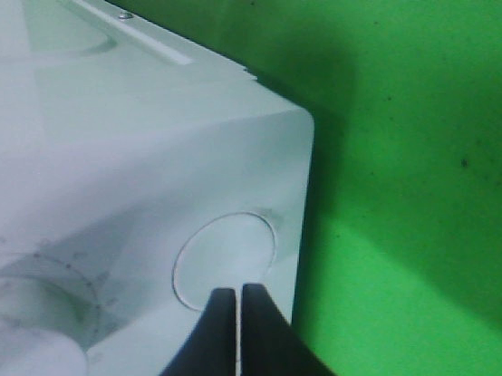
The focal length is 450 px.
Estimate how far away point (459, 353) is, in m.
0.121
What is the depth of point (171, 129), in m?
0.111
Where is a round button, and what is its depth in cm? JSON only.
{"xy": [226, 254], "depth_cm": 13.4}
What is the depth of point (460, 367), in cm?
12.1
